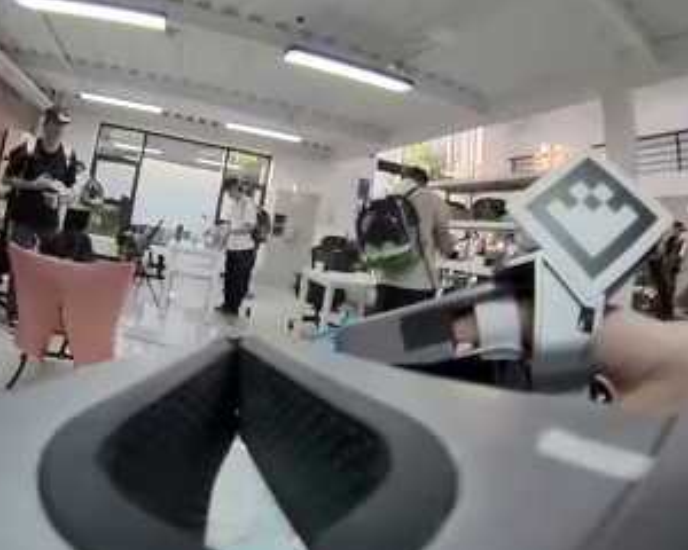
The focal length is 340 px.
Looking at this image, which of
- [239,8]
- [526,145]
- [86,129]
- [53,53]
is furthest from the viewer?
[526,145]

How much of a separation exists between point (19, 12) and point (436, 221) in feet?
13.801

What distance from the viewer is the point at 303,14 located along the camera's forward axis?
2.279 meters

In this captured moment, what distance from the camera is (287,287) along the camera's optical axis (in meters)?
5.544

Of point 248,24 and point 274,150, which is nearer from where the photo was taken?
point 248,24

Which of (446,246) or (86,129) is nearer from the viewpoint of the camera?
(446,246)

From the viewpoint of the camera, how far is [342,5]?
2.157 m

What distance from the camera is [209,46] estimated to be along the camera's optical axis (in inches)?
107.67

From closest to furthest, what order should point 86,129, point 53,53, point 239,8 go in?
point 239,8, point 53,53, point 86,129

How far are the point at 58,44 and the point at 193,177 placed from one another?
2.562m

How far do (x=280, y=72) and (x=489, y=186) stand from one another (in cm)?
253.1

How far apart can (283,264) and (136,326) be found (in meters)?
2.705

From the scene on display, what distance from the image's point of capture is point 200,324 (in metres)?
3.521

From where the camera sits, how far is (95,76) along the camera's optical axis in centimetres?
307.4

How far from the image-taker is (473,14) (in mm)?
2205

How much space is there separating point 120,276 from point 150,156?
349.5 cm

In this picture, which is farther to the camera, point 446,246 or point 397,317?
point 446,246

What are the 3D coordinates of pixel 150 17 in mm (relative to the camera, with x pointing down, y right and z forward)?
(-1769, -1251, 1671)

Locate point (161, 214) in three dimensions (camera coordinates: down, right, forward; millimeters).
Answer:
(-777, -2522, 4348)

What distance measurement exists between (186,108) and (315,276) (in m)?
2.881

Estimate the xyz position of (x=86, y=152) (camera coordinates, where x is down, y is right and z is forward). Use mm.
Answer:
(-1598, -3559, 3701)

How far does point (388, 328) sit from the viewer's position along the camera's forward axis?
202 mm

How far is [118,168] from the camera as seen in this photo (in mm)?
3949
